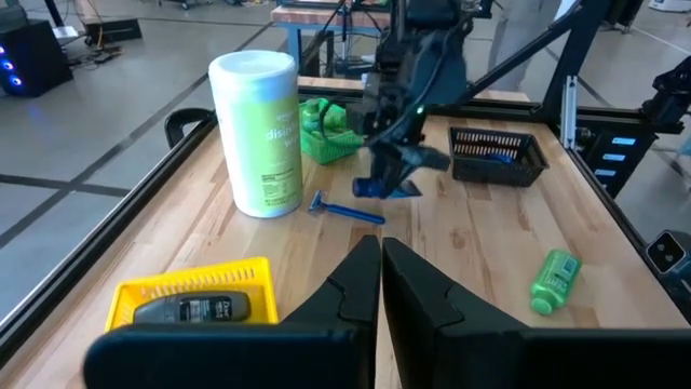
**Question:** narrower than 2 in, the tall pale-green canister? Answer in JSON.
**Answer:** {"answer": false}

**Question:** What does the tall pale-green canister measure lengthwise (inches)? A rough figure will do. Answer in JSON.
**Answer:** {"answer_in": 9}

